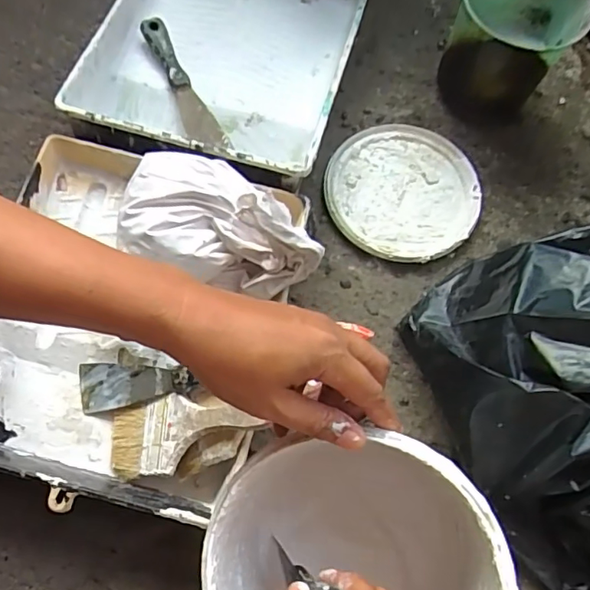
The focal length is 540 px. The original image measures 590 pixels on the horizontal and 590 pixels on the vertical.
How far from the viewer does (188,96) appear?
0.678 metres

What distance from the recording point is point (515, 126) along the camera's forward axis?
73.8 cm

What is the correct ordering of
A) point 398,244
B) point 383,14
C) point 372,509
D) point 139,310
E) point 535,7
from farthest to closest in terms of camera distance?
point 383,14 → point 535,7 → point 398,244 → point 372,509 → point 139,310

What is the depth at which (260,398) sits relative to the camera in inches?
11.62

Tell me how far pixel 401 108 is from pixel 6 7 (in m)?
0.579

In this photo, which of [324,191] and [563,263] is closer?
[563,263]

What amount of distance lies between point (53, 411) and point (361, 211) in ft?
1.348

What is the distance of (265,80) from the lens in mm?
708

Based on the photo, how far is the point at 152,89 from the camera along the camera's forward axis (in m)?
0.683

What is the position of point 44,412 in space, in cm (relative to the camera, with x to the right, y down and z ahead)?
(-25.7, 12.1, 52.1)

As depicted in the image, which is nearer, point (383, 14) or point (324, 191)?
point (324, 191)

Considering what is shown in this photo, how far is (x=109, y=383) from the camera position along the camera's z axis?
517 mm

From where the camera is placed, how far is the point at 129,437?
0.501 metres

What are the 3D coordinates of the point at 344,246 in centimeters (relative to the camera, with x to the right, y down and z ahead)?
(5.5, -5.4, 63.8)

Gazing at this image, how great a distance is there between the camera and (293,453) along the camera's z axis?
1.680 ft

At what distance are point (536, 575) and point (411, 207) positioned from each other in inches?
16.10

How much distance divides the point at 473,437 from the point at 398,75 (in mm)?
485

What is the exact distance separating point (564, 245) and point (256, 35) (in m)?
0.470

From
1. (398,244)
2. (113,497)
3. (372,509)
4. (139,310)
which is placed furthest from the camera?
(398,244)

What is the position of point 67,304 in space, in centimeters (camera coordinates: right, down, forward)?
(-12.3, 0.5, 28.1)

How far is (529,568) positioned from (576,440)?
0.148 metres

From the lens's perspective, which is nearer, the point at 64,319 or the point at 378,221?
the point at 64,319

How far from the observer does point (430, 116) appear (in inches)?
28.61
